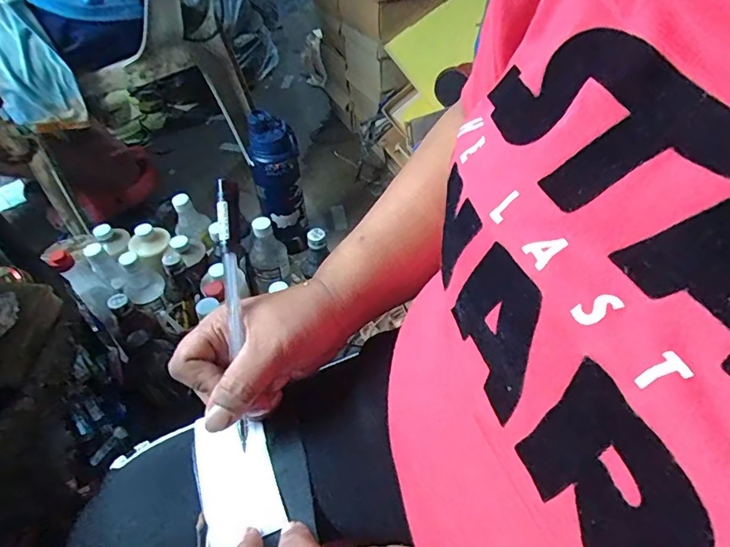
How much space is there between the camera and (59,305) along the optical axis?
21.14 inches

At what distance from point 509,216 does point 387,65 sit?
3.095 feet

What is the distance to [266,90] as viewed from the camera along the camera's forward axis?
148.9cm

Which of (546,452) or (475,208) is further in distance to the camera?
(475,208)

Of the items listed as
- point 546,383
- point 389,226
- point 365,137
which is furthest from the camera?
point 365,137

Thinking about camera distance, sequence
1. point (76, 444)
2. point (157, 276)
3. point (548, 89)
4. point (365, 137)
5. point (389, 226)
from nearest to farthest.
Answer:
1. point (548, 89)
2. point (389, 226)
3. point (76, 444)
4. point (157, 276)
5. point (365, 137)

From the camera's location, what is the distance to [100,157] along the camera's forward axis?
3.186 feet

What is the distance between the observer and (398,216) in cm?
33.2

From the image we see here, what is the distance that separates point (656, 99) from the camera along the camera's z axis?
0.146 meters

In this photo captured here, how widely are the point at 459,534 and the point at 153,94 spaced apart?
1.490 m

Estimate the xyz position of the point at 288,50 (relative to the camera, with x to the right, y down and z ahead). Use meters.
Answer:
(-0.266, -0.771, 1.634)

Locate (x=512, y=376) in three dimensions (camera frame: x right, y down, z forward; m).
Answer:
(0.052, 0.036, 0.165)

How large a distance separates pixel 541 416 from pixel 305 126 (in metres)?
1.394

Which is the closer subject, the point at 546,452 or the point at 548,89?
the point at 546,452

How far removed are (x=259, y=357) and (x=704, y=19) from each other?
0.803 feet

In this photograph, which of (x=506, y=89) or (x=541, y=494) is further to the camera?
(x=506, y=89)

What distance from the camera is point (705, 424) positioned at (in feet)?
0.347

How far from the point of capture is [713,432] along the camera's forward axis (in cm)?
10.4

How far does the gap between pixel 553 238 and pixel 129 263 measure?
2.438 feet

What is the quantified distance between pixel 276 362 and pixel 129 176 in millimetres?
958

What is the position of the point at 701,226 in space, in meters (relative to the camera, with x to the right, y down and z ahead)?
(0.089, -0.012, 0.125)

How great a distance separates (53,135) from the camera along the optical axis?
0.843 metres

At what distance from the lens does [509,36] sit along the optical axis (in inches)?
8.60
